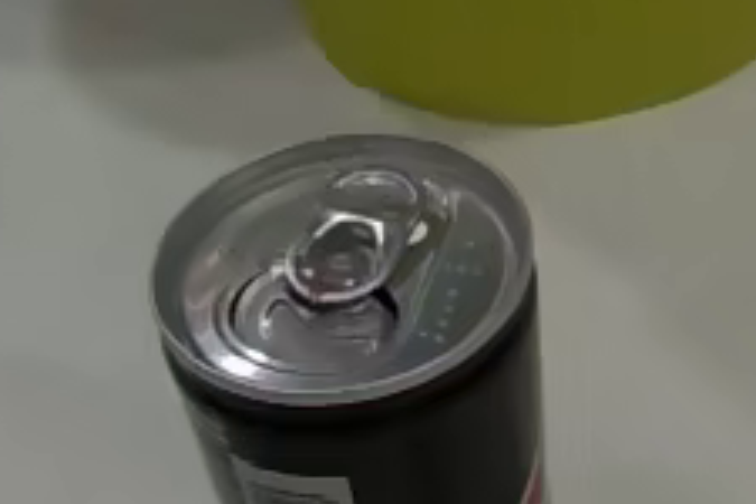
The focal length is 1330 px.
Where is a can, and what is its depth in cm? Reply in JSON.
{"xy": [361, 378], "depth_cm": 16.1}
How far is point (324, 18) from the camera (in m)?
0.381
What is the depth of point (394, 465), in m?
0.166
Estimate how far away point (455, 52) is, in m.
0.348
